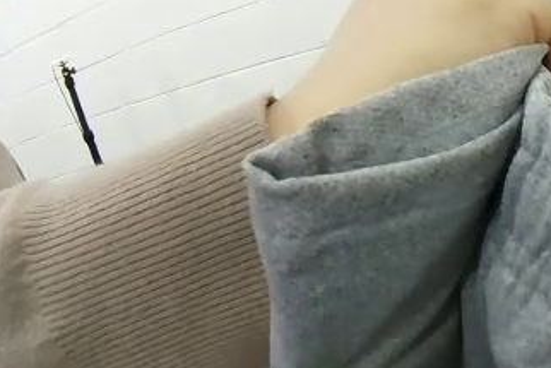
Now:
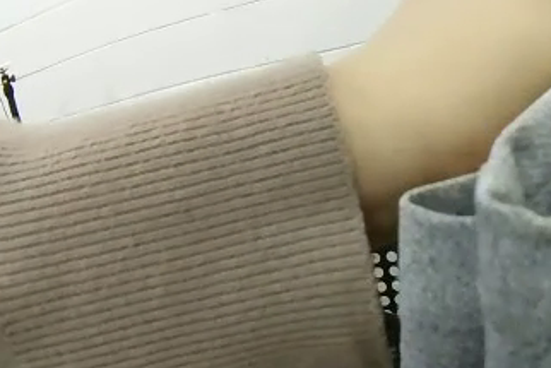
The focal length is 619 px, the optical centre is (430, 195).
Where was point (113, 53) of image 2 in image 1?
[170, 43]
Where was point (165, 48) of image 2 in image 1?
[221, 36]
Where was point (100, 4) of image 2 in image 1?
out of view
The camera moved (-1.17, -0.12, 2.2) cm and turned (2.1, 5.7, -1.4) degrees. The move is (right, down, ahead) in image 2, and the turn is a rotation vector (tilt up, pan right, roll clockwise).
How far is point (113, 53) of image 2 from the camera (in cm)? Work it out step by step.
In image 1: (170, 43)
Lens distortion: too large to triangulate
Estimated depth ≈ 183.0 cm
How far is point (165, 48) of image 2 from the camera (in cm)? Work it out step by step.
In image 1: (221, 36)
Lens distortion: too large to triangulate
Estimated depth ≈ 181.0 cm
